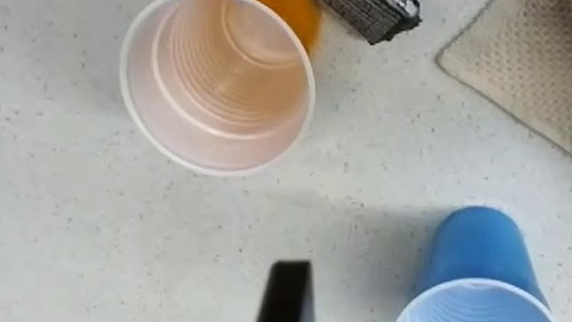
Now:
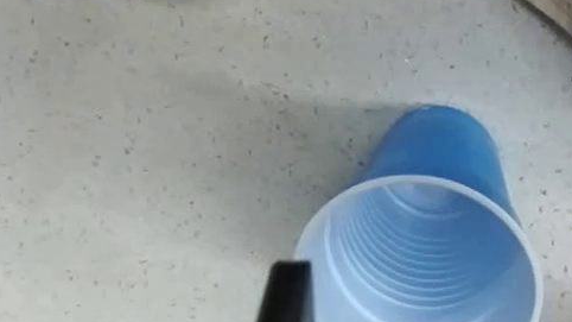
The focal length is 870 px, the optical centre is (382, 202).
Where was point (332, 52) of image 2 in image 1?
[396, 173]
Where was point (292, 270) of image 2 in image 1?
on the gripper
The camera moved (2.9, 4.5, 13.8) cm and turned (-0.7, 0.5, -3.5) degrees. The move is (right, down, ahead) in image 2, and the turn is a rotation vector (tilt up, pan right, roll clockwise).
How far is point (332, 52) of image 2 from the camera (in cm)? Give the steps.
In image 1: (396, 173)
Lens distortion: small
Without the rotation = (396, 173) rotated by (0.7, -0.5, 3.5) degrees = (390, 163)
Shift in y = 163 - 52 = 111 px
Pixels from centre = 163 - 202 = -39 px
Depth = (focal length × move down - pixels from centre × move ahead) / shift = (870 × 4.5 - (-39) × 13.8) / 111 = (3915 - (-538.2)) / 111 = 4453.2 / 111 = 40.1 cm
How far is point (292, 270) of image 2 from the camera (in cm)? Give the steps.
In image 1: it moves with the camera, so can't triangulate
Depth by eye ≈ 15.3 cm
